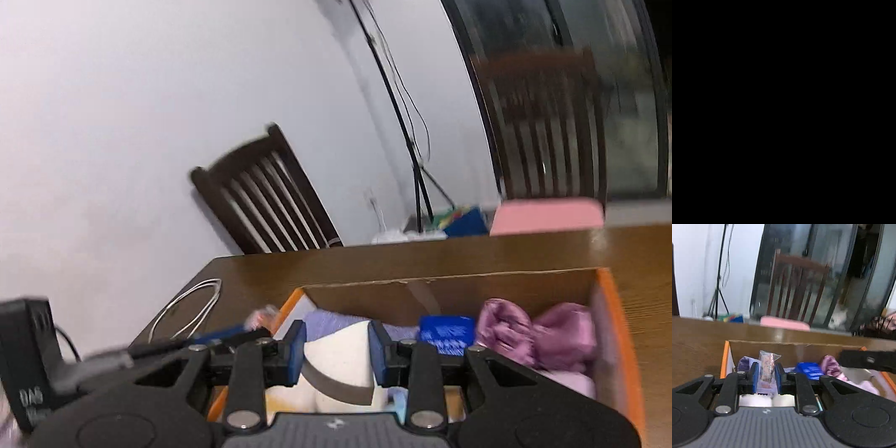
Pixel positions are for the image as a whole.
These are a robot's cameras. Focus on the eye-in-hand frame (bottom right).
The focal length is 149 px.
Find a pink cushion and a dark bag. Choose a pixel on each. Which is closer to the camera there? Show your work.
Pink cushion: at (784, 322), depth ≈ 107.5 cm
Dark bag: at (887, 326), depth ≈ 152.3 cm
Depths: 107.5 < 152.3
Closer: pink cushion
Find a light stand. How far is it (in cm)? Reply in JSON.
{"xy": [718, 276], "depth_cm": 140.0}
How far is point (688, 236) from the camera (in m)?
0.892
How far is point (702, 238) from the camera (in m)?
1.186
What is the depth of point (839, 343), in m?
0.467
